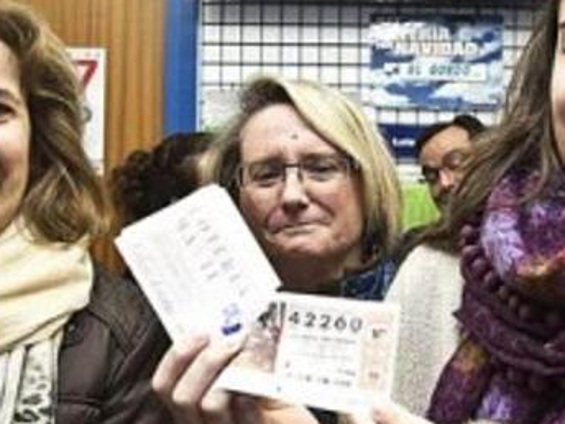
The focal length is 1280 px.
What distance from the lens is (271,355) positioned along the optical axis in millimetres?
1214

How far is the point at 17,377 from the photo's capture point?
1.49m

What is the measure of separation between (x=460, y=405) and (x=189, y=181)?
1.59 metres

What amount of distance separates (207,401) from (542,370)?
12.4 inches

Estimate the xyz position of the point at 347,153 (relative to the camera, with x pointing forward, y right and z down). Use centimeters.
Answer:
(200, 10, -9)

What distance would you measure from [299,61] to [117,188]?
0.95 metres

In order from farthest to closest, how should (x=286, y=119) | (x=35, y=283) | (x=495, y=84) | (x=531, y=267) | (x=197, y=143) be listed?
(x=495, y=84) → (x=197, y=143) → (x=286, y=119) → (x=35, y=283) → (x=531, y=267)

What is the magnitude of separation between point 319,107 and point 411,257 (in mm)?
698

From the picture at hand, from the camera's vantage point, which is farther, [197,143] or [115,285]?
[197,143]

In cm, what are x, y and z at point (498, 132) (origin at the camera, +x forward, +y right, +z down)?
(135, 23, -8)

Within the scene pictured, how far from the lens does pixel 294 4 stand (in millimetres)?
3881

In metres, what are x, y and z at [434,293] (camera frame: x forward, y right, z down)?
(1.31, 0.16, 0.08)

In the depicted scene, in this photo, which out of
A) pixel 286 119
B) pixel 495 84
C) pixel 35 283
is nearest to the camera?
pixel 35 283

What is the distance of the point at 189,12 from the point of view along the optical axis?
406 cm

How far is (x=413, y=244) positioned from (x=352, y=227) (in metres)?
0.55

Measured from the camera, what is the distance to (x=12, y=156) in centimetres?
161

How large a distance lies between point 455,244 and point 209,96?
8.81 ft

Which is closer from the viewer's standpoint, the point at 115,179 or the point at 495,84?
the point at 115,179

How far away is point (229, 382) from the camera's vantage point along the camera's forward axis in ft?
3.94

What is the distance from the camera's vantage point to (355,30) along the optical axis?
3.91 metres

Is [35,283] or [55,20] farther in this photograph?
[55,20]

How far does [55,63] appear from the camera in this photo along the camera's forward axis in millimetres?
1689

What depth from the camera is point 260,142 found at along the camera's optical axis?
204 cm
